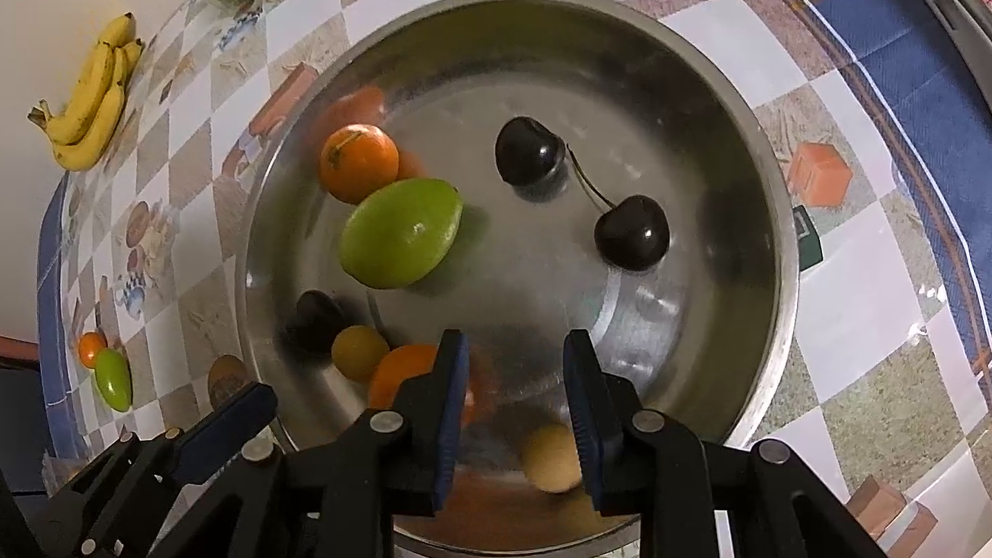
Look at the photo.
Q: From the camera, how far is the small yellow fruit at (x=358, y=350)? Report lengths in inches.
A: about 6.5 in
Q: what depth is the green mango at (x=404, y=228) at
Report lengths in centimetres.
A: about 15.4 cm
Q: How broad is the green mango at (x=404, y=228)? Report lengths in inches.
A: about 1.5 in
